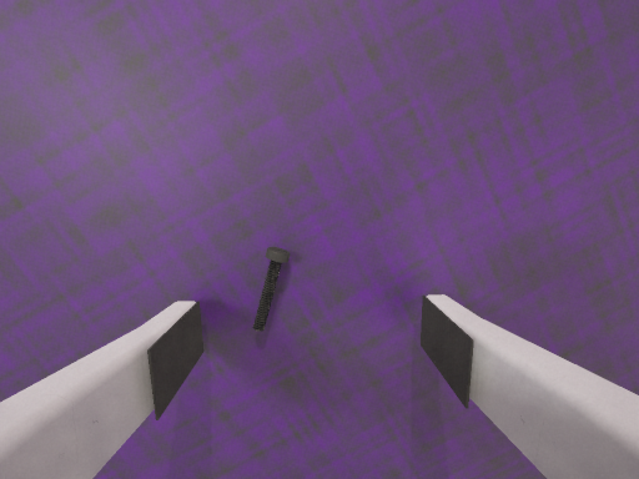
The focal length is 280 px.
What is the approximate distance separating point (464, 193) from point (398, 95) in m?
0.048

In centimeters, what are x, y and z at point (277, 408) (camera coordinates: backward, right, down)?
(-13.2, -1.9, 7.9)

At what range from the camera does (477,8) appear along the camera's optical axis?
0.347 feet

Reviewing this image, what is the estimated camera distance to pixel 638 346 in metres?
0.137

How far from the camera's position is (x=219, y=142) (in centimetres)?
10.9

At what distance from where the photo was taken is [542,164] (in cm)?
11.8

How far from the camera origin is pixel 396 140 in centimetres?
11.3

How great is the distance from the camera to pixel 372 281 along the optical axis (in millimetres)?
123

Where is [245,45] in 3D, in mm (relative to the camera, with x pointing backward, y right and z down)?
(-104, -27, -71)

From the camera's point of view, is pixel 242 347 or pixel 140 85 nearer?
pixel 140 85

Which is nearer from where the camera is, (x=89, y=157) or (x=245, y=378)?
(x=89, y=157)

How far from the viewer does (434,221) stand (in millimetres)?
120

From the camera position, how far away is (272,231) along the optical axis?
117 mm

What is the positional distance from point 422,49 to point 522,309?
0.391ft

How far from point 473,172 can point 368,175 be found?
0.044 meters

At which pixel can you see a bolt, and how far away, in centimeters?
(268, 288), 11.4 centimeters

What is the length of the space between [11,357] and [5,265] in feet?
0.134
